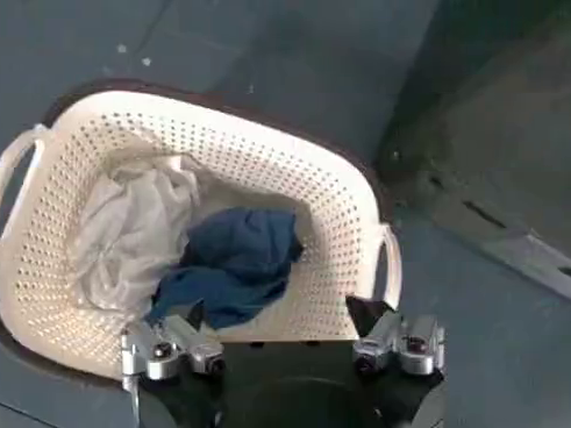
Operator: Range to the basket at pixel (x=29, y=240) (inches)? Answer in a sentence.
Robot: The picture puts the basket at pixel (x=29, y=240) at a depth of 14.9 inches.
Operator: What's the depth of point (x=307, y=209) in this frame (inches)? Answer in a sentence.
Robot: Looking through the camera, point (x=307, y=209) is about 21.9 inches away.
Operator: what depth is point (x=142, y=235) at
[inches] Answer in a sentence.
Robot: The depth at point (x=142, y=235) is 19.5 inches.
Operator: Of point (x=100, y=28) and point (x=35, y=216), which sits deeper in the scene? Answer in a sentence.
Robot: For point (x=100, y=28) versus point (x=35, y=216), the deeper object is point (x=100, y=28).
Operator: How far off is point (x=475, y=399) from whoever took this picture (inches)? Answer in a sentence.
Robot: The range from the camera to point (x=475, y=399) is 25.0 inches.
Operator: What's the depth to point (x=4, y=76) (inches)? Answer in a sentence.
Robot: The depth at point (x=4, y=76) is 22.8 inches.
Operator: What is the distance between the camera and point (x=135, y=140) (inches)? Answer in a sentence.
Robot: Point (x=135, y=140) has a depth from the camera of 19.2 inches.
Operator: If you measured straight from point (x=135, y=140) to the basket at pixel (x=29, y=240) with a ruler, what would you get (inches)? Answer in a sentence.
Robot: A string stretched from point (x=135, y=140) to the basket at pixel (x=29, y=240) would measure 7.0 inches.
